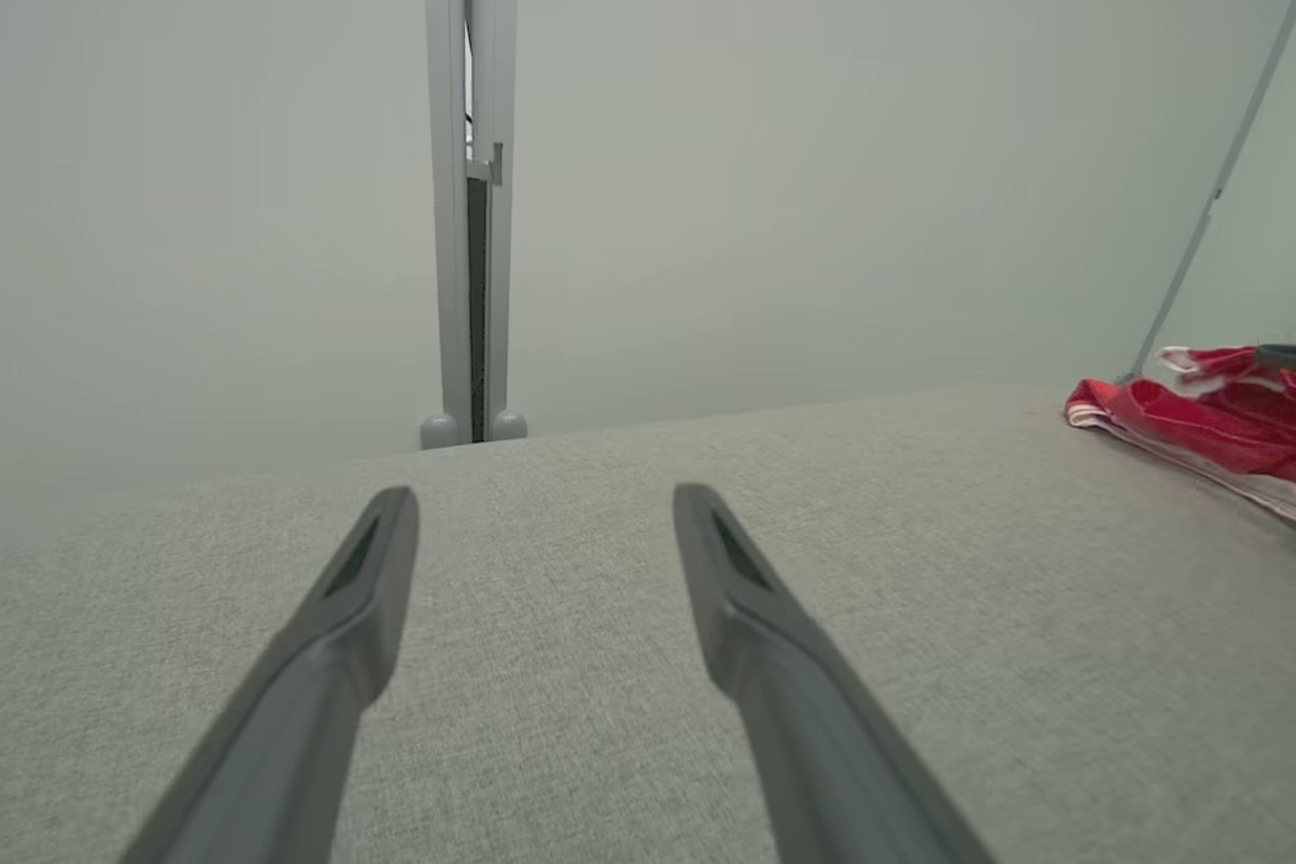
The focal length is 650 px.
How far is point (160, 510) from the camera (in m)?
0.301
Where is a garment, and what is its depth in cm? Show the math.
Location: (1280, 436)
Edge pixels: (1235, 492), (1289, 373)
Span in the image = √((1289 − 1235)² + (492 − 373)²) = 131 px
True span ≈ 6.9 cm
Distance = focal length × true span ÷ span in the image = 650 × 6.9 ÷ 131 = 34.2 cm
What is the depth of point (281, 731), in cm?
6.1
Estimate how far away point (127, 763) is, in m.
0.175
